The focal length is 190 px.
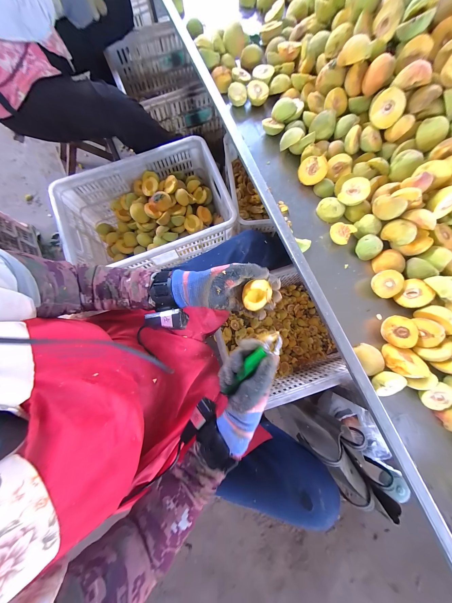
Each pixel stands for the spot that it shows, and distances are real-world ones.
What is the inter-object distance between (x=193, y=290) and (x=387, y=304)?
17.22 inches

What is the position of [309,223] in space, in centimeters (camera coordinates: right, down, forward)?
(20.4, -19.0, 47.3)

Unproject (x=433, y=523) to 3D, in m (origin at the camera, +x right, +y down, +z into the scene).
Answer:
(0.342, 0.366, 0.319)

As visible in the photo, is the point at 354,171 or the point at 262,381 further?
the point at 354,171

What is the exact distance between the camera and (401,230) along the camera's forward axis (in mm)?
405

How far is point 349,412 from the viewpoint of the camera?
595 mm

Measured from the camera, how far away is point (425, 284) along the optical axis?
1.303 feet

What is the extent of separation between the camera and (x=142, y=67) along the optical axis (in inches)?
35.34

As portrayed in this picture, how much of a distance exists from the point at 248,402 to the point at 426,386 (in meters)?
0.351

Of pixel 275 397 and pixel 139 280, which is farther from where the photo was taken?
pixel 275 397

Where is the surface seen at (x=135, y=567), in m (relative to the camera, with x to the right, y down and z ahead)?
(-0.098, 0.288, 0.209)

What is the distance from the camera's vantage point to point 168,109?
790mm

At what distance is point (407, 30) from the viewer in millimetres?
379

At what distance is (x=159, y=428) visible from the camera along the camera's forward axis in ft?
1.066

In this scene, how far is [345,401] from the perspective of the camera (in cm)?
63.3

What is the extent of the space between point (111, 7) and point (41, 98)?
0.392 metres

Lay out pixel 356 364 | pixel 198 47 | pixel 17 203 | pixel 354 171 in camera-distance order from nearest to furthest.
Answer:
pixel 356 364 < pixel 354 171 < pixel 198 47 < pixel 17 203

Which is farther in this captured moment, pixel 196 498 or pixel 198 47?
pixel 198 47

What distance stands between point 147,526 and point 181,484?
0.171 ft

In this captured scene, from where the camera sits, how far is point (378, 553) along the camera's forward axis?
722 mm

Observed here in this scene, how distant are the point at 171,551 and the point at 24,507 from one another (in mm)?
224

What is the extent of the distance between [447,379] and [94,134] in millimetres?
1214

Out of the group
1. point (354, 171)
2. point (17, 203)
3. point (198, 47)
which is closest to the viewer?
point (354, 171)
